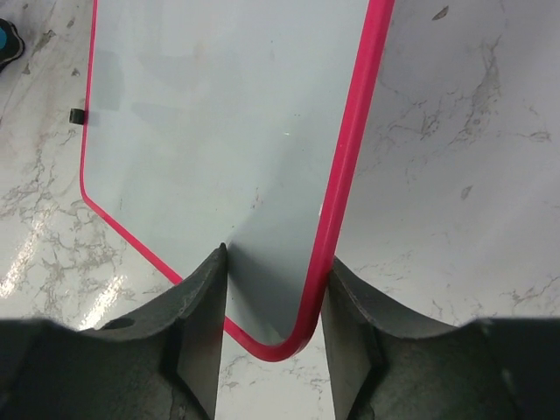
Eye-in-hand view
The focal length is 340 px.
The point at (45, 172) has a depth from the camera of 35 centimeters.
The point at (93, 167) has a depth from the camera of 26 centimeters.
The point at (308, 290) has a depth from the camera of 12 centimeters.
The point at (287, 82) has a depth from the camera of 13 centimeters.
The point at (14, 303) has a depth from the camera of 39 centimeters.
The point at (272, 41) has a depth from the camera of 13 centimeters.
